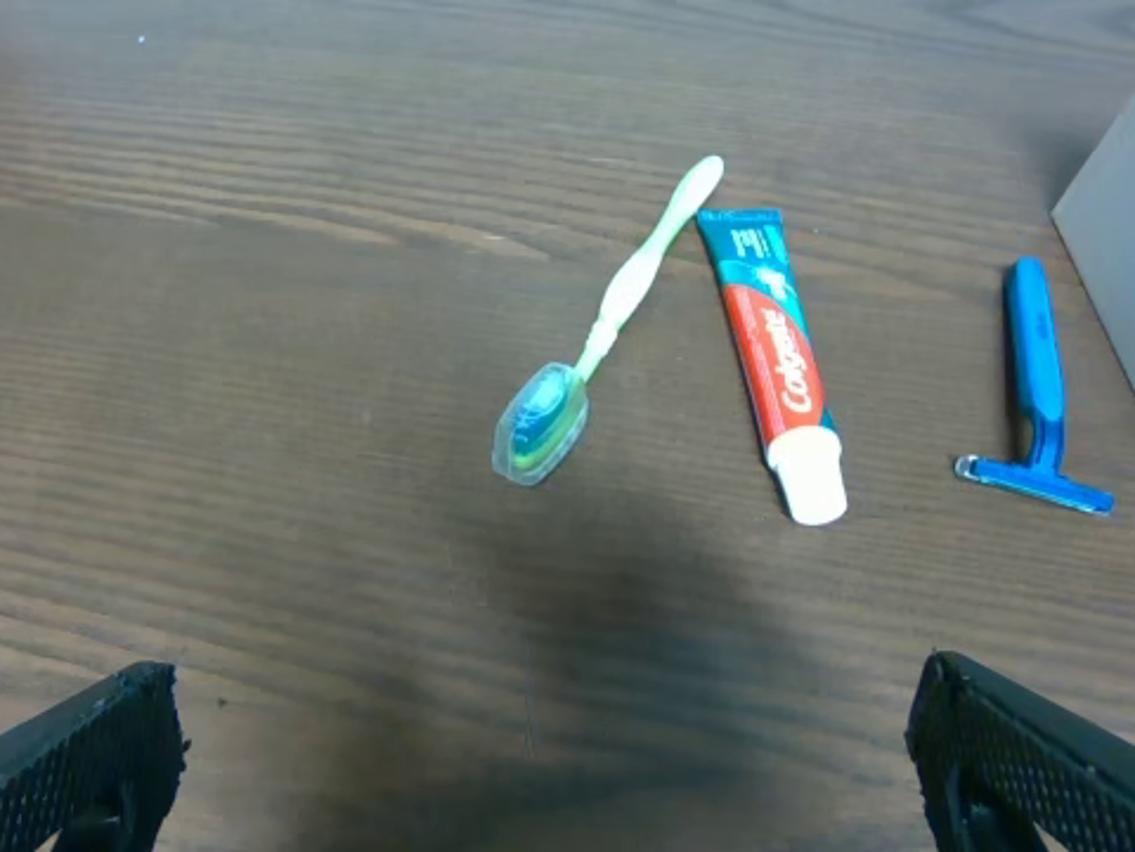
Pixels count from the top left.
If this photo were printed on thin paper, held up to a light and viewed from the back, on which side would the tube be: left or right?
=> left
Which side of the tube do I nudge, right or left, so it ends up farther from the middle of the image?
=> left
